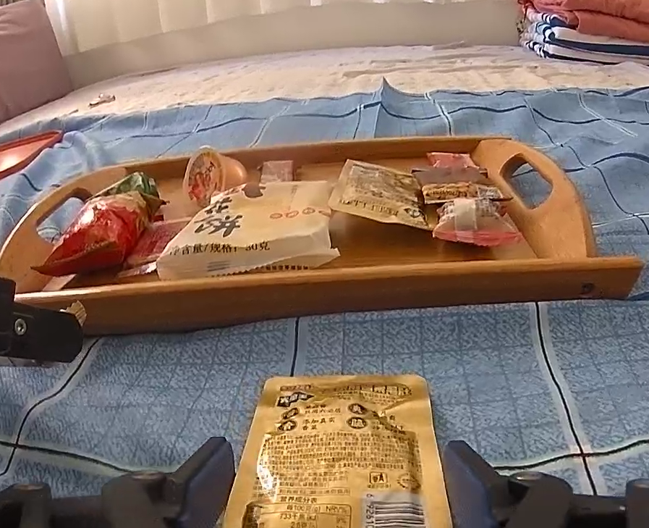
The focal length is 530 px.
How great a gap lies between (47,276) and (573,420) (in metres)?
0.31

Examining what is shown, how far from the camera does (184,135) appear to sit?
0.66m

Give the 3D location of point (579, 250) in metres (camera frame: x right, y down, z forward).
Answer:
(0.131, -0.009, 0.258)

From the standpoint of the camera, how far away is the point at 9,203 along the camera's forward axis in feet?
1.45

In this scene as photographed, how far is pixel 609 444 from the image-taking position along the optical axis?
0.17 m

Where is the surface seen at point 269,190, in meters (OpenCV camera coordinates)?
(-0.033, -0.045, 0.326)

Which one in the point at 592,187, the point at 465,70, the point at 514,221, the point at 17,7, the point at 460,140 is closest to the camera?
the point at 514,221

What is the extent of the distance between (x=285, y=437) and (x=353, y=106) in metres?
0.54

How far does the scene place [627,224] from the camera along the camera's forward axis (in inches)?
12.88

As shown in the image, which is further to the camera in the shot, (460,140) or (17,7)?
(17,7)

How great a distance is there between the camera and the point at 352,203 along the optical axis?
313 mm

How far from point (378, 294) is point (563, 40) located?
1.24 m

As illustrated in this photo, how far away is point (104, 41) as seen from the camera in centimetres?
167.0

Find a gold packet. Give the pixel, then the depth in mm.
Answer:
[344, 480], 144 mm

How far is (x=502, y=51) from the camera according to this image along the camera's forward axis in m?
1.36

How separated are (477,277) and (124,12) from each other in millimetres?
1795

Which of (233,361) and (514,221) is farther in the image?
(514,221)

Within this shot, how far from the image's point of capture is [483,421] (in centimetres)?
18.8
